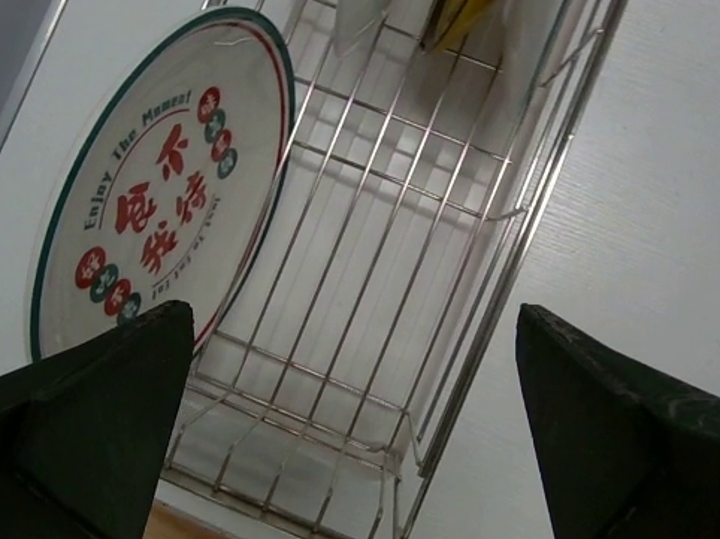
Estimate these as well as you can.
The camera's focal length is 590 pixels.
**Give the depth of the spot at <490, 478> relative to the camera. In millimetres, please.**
398

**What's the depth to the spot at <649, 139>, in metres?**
0.391

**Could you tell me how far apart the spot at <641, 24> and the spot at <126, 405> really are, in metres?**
0.415

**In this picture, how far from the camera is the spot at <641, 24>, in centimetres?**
39.1

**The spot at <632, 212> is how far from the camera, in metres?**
0.392

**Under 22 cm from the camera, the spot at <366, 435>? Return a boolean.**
false

